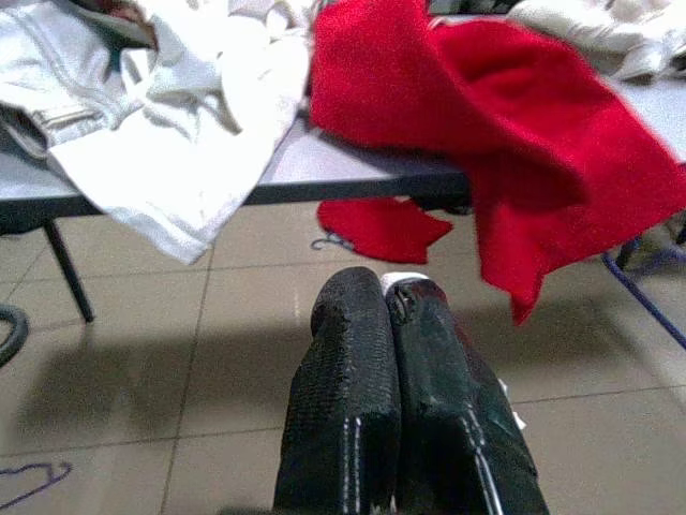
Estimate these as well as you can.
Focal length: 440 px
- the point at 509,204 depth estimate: 28.5cm
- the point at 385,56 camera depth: 26.7cm
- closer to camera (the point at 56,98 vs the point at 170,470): The point at 56,98
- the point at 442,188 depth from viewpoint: 29.3cm
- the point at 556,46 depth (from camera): 29.6cm
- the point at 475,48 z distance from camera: 28.7cm
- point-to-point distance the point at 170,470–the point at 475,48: 88.3cm
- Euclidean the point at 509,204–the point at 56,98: 31.7cm
